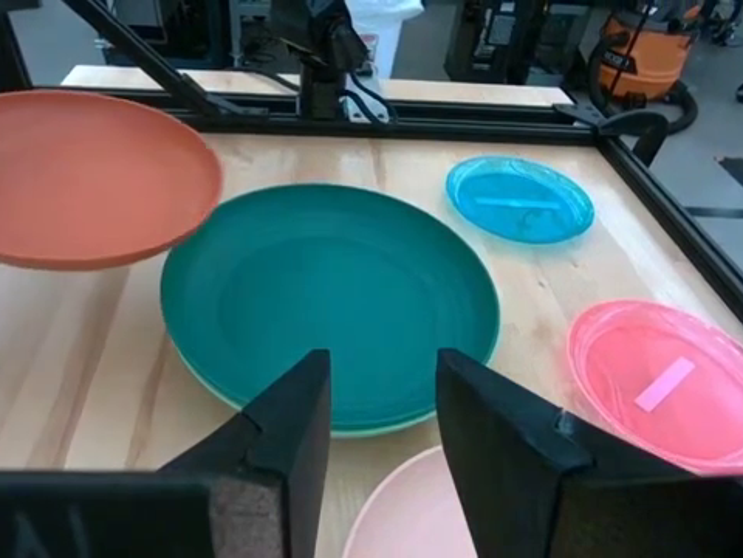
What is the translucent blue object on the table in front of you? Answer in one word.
Plate
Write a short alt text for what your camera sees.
Colorful plates spread out on a wooden table in front of a robot gripper.
Determine how far the end effector tips are from the dark green plate at (330, 303). In cm, please. Roughly is fine. Spell it out.
Twenty-eight centimetres.
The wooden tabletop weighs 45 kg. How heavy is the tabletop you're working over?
45 kg
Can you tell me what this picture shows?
It shows my black gripper fingers above a light wooden table holding plates in orange, green, blue and pink, with a black metal frame along the table's edge and some equipment on the floor behind it.
